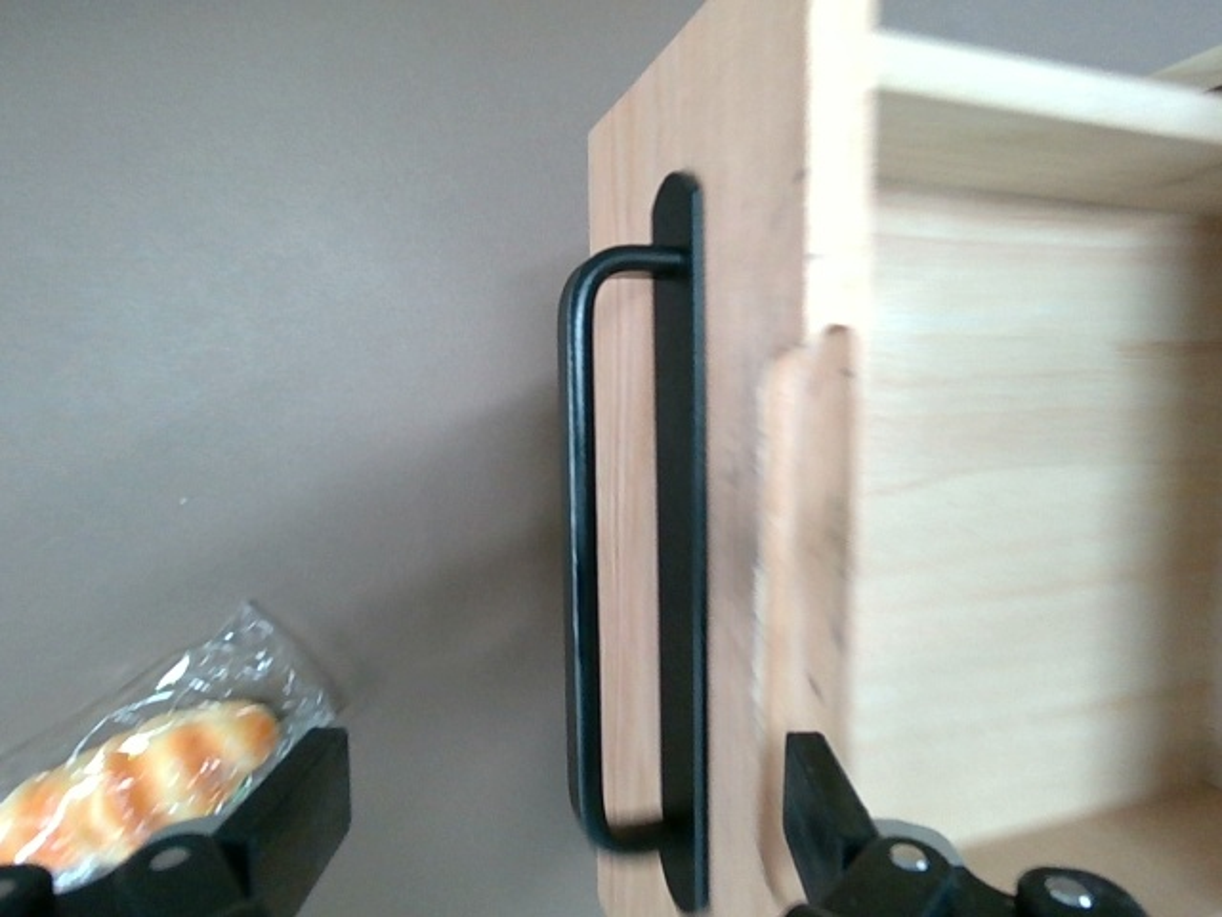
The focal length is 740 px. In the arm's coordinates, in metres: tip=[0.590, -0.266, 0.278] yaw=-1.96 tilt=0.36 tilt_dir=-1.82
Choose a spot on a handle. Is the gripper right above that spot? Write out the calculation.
Handle: pixel (579, 574)
Where the gripper would land: (424, 510)
Gap right in the image ≈ 0.011 m
Gap up in the image ≈ 0.023 m (as if seen from straight overhead; perspective puts the point's pixel below the landing spot)
Image right, in the arm's axes = (cos(yaw), sin(yaw)) = (cos(-1.96), sin(-1.96)) = (-0.379, -0.925)
Image up, in the arm's axes = (-sin(yaw), cos(yaw)) = (0.925, -0.379)
Move = gap right × image right + gap up × image up = 0.011 × (-0.379, -0.925) + 0.023 × (0.925, -0.379) = (0.017, -0.019) m
Target = tip + move = (0.590, -0.266) + (0.017, -0.019) = (0.607, -0.285) m
Length of the move = √(0.017² + (-0.019)²) = 0.025 m
Lined up (within 0.02 m)? 0.025 ≥ 0.02, so no
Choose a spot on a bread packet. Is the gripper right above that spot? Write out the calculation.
Bread packet: pixel (134, 755)
Where the gripper would land: (424, 510)
Gap right in the image ≈ -0.148 m
Gap up in the image ≈ -0.111 m
Image right, in the arm's axes = (cos(yaw), sin(yaw)) = (cos(-1.96), sin(-1.96)) = (-0.379, -0.925)
Image up, in the arm's axes = (-sin(yaw), cos(yaw)) = (0.925, -0.379)
Move = gap right × image right + gap up × image up = -0.148 × (-0.379, -0.925) + (-0.111) × (0.925, -0.379) = (-0.047, 0.179) m
Target = tip + move = (0.590, -0.266) + (-0.047, 0.179) = (0.543, -0.087) m
Length of the move = √((-0.047)² + 0.179²) = 0.185 m
Lined up (within 0.02 m)? 0.185 ≥ 0.02, so no
